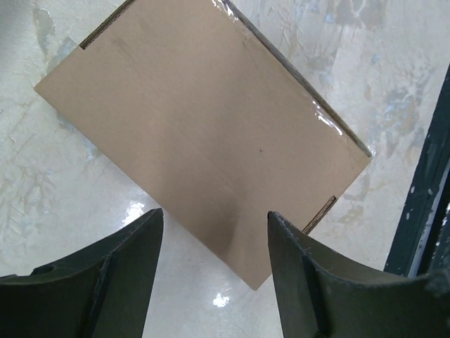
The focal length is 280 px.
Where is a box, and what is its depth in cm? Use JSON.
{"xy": [176, 87], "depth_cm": 18.3}
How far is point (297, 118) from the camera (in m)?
0.20
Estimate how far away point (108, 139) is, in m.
0.18
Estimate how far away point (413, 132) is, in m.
0.24
